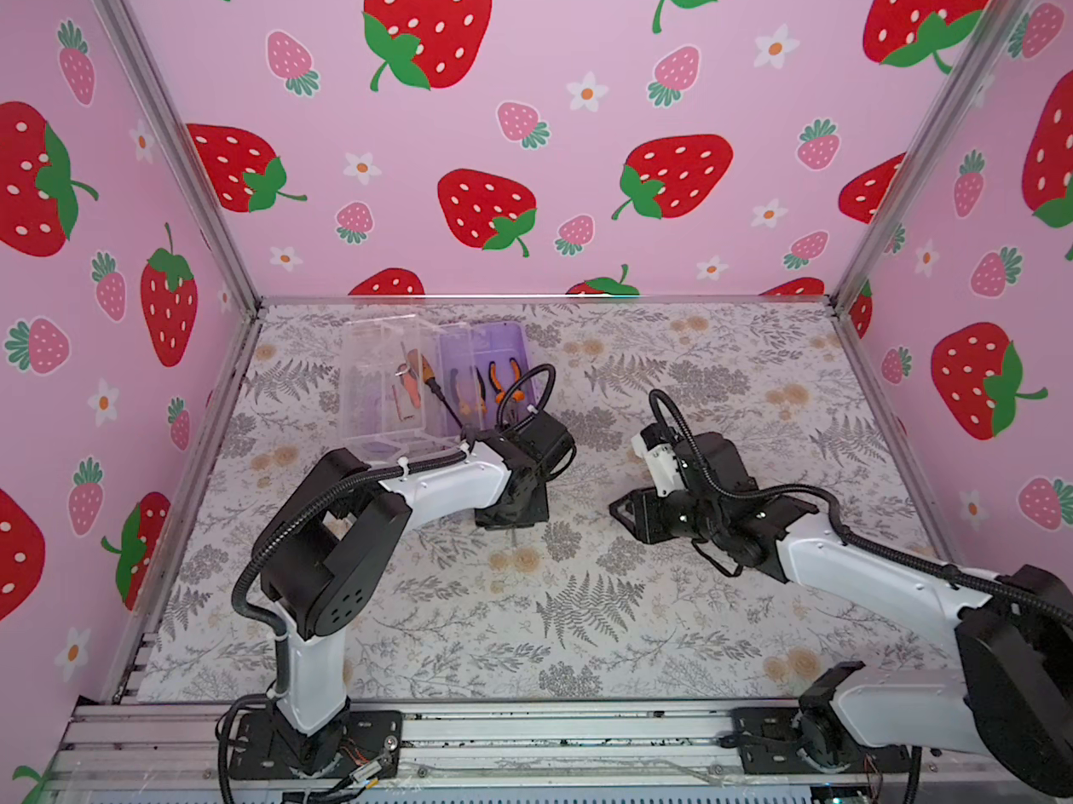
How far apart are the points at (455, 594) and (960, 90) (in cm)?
103.9
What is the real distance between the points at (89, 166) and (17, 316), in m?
0.218
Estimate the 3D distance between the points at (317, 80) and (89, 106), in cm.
30.1
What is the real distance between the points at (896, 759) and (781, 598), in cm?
20.9
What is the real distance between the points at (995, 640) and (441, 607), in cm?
63.3
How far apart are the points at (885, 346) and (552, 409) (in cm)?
62.5
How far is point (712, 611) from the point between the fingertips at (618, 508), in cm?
18.9
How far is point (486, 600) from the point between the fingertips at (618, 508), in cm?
22.7
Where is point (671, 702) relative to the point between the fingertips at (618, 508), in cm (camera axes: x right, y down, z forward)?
5.3, 22.7, -8.6
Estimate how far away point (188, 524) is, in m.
0.972
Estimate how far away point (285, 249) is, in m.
1.185
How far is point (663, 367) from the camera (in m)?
1.139
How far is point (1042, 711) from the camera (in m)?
0.419
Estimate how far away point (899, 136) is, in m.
1.014
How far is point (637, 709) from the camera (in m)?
0.790
